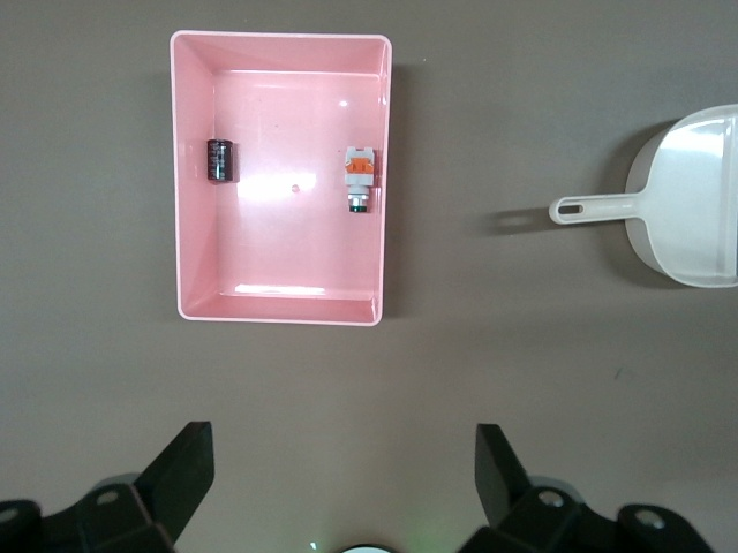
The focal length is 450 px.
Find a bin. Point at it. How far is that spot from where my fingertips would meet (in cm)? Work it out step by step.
Where the fingertips would meet: pixel (344, 450), depth ≈ 16.4 cm
Bin: pixel (185, 173), depth ≈ 51.3 cm
Ahead = object depth − fingertip depth = 51.3 − 16.4 = 34.9 cm
Right of the fingertips ≈ -20.6 cm
Down from the fingertips ≈ -18.7 cm
Distance = √(ahead² + right² + down²) = √(34.9² + (-20.6)² + (-18.7)²) = 44.6 cm
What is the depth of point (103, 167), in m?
0.596
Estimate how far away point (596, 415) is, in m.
0.641
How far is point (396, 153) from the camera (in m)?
0.593
